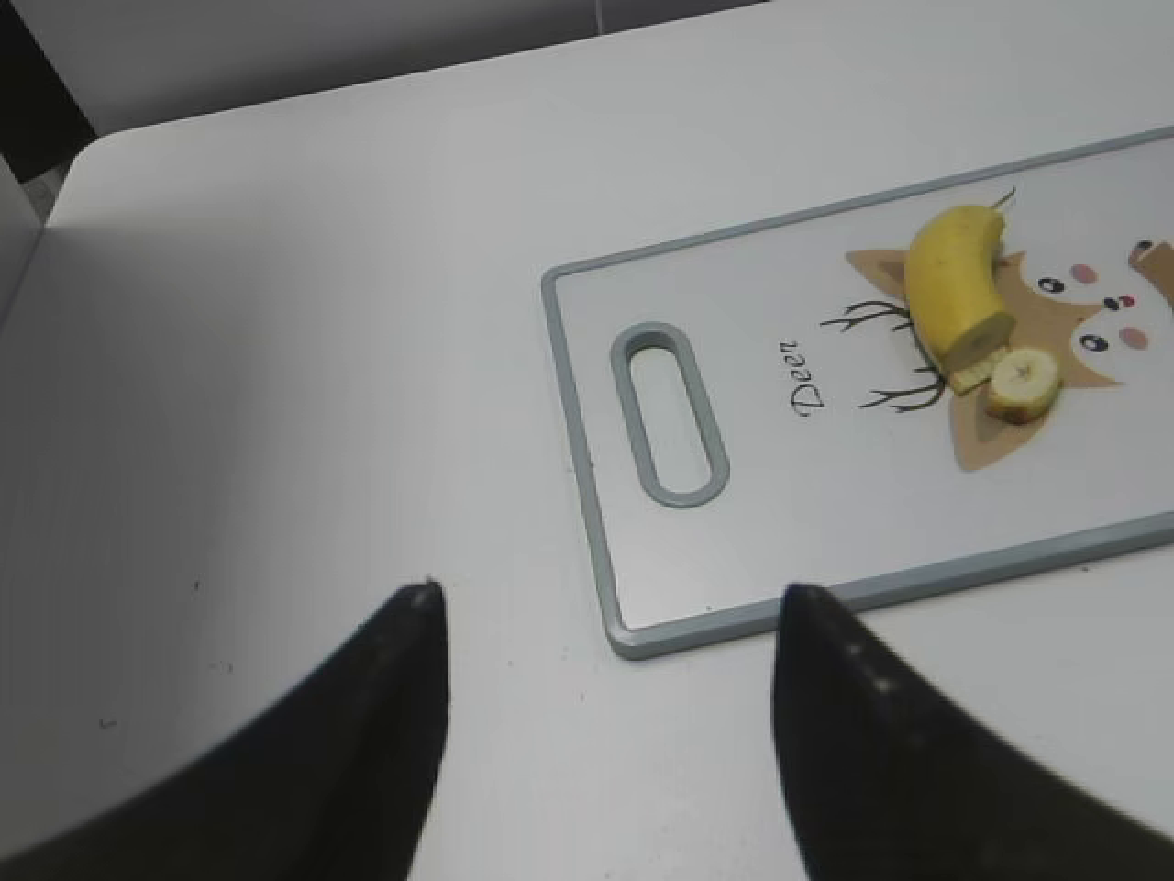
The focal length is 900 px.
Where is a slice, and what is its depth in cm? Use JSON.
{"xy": [1020, 384], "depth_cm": 37.7}
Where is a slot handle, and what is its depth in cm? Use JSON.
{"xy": [672, 415], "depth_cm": 40.8}
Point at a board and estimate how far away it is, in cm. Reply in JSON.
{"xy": [824, 496], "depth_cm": 36.8}
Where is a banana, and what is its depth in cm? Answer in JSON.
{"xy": [965, 287], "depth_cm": 39.1}
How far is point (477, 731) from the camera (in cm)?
33.2
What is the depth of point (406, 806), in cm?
10.1
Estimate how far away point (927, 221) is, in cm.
45.8
